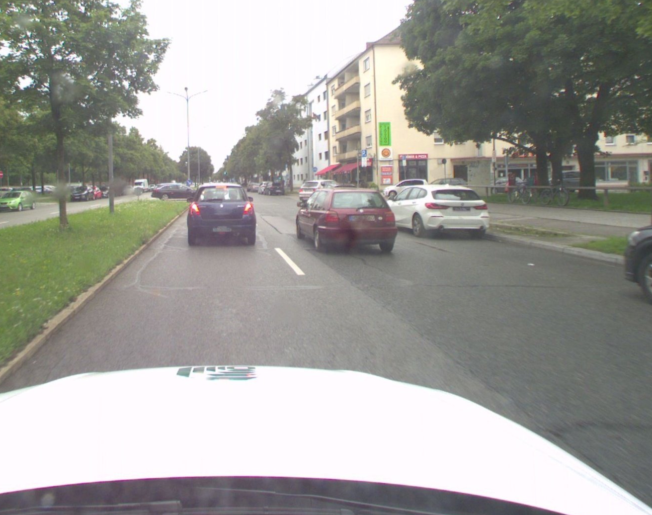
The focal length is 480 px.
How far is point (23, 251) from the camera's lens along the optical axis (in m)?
8.63

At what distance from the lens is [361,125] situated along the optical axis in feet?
179

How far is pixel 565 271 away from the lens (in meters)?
9.54

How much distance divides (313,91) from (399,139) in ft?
101

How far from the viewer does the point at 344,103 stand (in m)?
63.1

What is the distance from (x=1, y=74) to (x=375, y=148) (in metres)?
43.6

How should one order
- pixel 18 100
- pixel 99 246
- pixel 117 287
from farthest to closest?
pixel 18 100 → pixel 99 246 → pixel 117 287

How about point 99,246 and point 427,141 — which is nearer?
point 99,246

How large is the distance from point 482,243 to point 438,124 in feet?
60.2

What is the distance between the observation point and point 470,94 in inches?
802

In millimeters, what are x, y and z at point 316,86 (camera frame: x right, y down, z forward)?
(-1508, -25917, 73424)

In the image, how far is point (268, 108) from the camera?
51784mm

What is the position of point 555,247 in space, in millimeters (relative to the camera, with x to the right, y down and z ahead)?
(4767, -314, 12069)

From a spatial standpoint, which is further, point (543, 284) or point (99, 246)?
point (99, 246)

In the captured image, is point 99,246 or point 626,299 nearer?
point 626,299

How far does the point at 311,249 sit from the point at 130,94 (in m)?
5.91

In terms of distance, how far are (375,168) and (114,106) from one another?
140 feet

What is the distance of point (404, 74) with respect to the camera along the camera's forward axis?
94.7 feet

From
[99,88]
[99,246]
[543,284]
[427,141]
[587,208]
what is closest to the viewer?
[543,284]

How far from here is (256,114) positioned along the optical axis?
171ft

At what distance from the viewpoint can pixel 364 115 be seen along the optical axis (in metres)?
53.6

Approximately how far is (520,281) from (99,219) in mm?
13283

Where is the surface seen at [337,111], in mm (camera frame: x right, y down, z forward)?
(1275, -18987, 63898)
